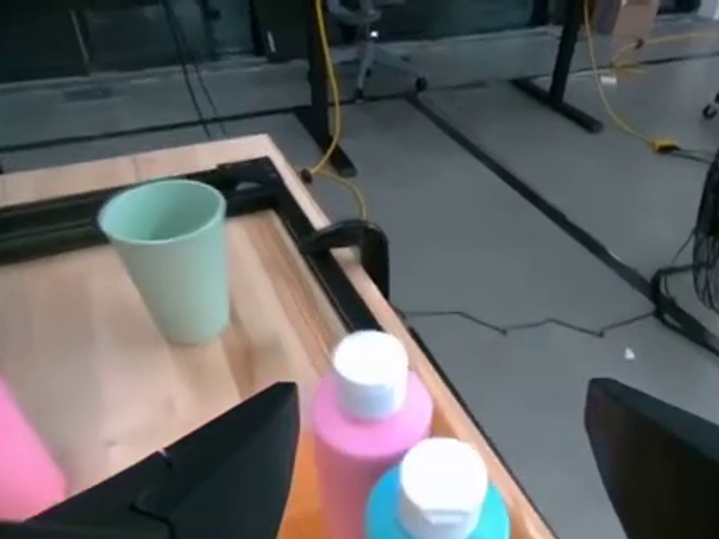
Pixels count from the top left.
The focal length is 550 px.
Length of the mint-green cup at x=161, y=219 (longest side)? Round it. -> I'd say 0.12 metres.
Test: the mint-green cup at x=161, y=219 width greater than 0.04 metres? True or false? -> true
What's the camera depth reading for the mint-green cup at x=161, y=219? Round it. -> About 0.41 metres from the camera.
